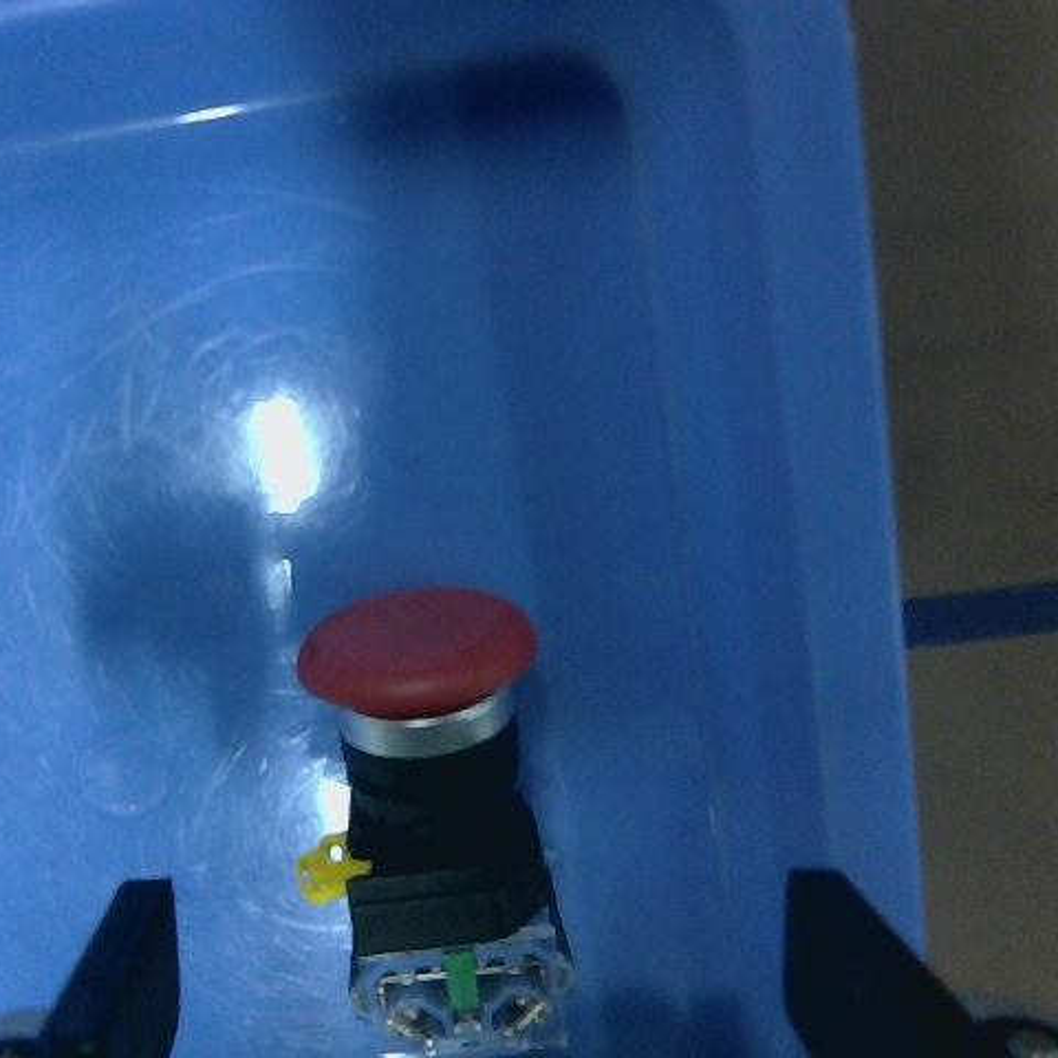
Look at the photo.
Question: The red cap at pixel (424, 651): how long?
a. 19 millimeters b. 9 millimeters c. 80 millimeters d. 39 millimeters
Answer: d. 39 millimeters

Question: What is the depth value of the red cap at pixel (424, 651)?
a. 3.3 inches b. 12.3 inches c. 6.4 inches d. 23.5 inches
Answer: c. 6.4 inches

